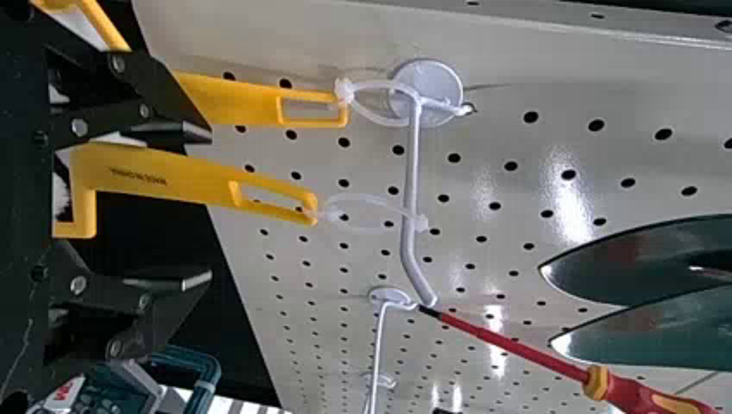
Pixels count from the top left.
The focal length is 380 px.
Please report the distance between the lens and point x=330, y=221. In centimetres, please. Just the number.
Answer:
24.7
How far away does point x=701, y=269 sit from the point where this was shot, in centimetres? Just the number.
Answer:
11.3
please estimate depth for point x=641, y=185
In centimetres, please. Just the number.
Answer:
18.6
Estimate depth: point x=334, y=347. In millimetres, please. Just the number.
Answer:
388
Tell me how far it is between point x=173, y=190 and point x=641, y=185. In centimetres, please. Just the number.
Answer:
21.5
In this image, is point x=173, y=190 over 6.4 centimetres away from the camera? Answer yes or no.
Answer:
Yes
